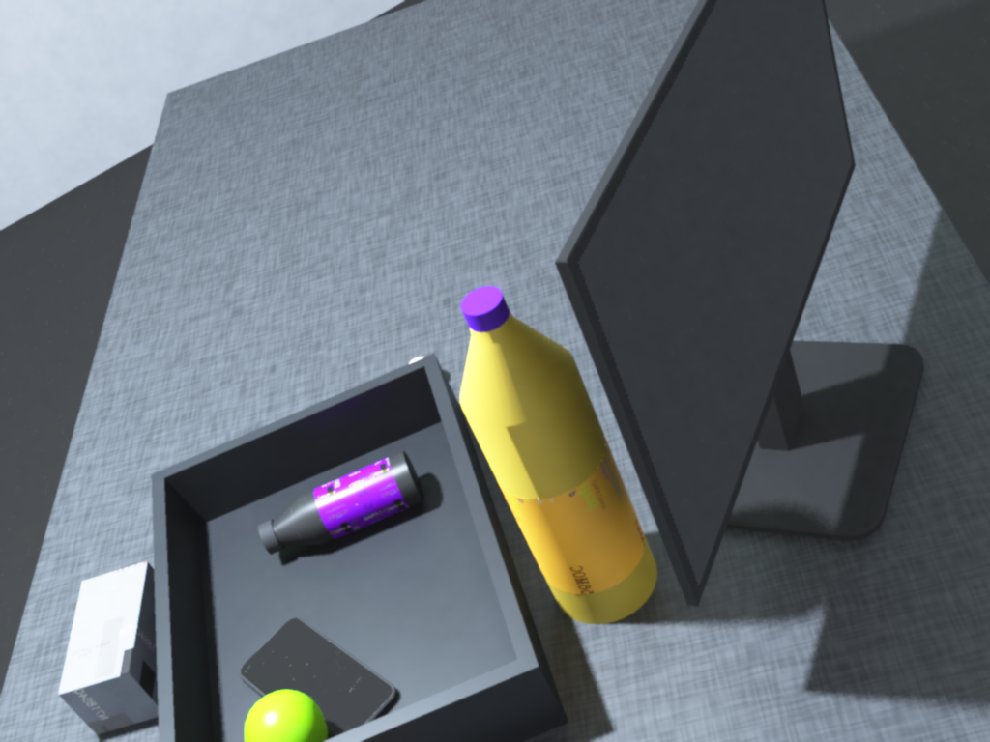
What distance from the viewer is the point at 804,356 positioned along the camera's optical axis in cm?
117.7

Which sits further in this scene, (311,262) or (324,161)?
(324,161)

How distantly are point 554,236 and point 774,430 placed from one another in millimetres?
458

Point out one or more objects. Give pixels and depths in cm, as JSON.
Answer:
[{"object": "box", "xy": [113, 650], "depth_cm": 111.6}, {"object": "monitor", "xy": [732, 293], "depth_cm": 93.7}]

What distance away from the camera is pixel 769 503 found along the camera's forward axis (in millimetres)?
1066

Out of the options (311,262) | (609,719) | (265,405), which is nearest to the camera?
(609,719)

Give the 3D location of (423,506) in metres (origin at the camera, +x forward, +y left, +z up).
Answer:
(1.210, 0.066, -0.127)

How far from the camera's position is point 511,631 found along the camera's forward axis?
974mm

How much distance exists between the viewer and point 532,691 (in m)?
0.957

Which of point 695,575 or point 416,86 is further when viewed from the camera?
point 416,86

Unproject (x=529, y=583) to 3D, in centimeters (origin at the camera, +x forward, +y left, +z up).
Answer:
(110.3, -2.9, -18.0)

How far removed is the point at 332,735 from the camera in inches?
40.94

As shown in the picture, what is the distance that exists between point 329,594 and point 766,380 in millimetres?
438

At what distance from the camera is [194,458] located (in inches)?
49.58

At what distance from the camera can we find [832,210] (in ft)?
3.776

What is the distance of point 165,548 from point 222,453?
11.7cm

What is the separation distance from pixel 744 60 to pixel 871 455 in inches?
13.62

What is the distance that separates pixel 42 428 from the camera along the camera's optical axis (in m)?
2.937
